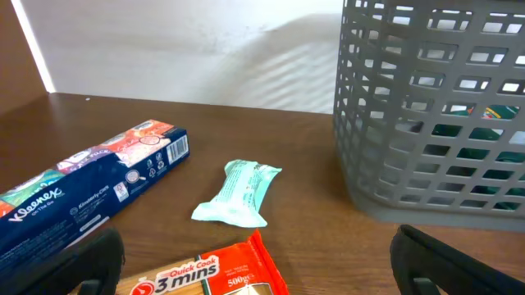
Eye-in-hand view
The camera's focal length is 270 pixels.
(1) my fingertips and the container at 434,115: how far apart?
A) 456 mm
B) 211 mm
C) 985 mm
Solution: B)
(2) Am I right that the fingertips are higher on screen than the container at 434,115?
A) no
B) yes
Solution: A)
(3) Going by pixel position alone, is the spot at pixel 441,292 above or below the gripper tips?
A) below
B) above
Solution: A)
